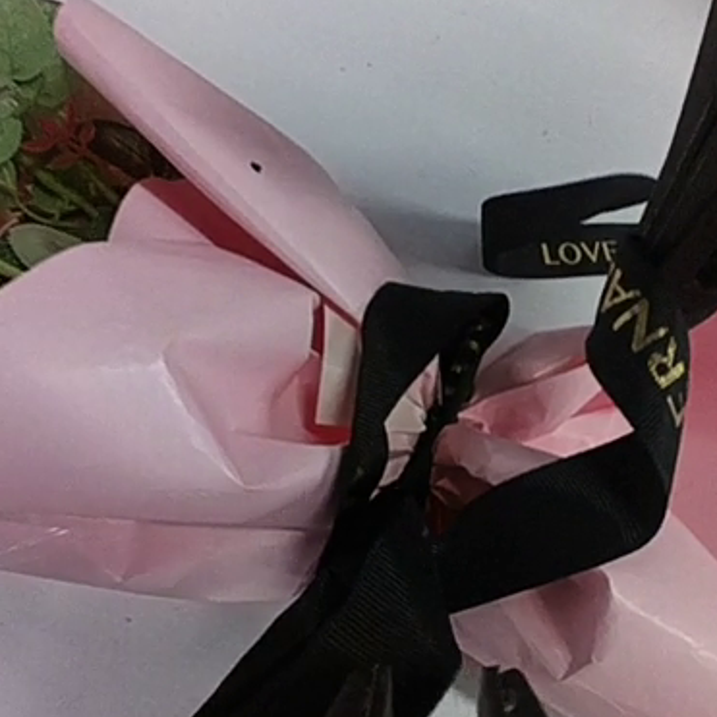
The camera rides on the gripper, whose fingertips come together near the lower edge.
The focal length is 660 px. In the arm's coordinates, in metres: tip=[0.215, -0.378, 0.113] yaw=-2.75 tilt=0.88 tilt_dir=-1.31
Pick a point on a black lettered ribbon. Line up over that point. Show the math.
Black lettered ribbon: at (375, 607)
Spot straight below the gripper: (392, 665)
Error right in the picture ~ -0.010 m
Error up in the picture ~ 0.014 m
Picture right, in the arm's axes = (cos(yaw), sin(yaw)) = (cos(-2.75), sin(-2.75)) = (-0.924, -0.382)
Picture up, in the arm's axes = (-sin(yaw), cos(yaw)) = (0.382, -0.924)
Move = error right * picture right + error up * picture up = -0.010 * (-0.924, -0.382) + 0.014 * (0.382, -0.924) = (0.015, -0.009) m
New position = tip + move = (0.215, -0.378) + (0.015, -0.009) = (0.230, -0.387) m
Length of the move = sqrt(0.015**2 + (-0.009)**2) = 0.017 m
Lined up before the move (within 0.02 m)? 0.017 < 0.02, so yes
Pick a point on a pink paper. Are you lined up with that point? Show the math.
Pink paper: at (114, 428)
Spot straight below the gripper: (392, 665)
Error right in the picture ~ -0.060 m
Error up in the picture ~ 0.042 m
Picture right, in the arm's axes = (cos(yaw), sin(yaw)) = (cos(-2.75), sin(-2.75)) = (-0.924, -0.382)
Picture up, in the arm's axes = (-sin(yaw), cos(yaw)) = (0.382, -0.924)
Move = error right * picture right + error up * picture up = -0.060 * (-0.924, -0.382) + 0.042 * (0.382, -0.924) = (0.071, -0.016) m
New position = tip + move = (0.215, -0.378) + (0.071, -0.016) = (0.286, -0.394) m
Length of the move = sqrt(0.071**2 + (-0.016)**2) = 0.073 m
Lined up (within 0.02 m)? 0.073 >= 0.02, so no
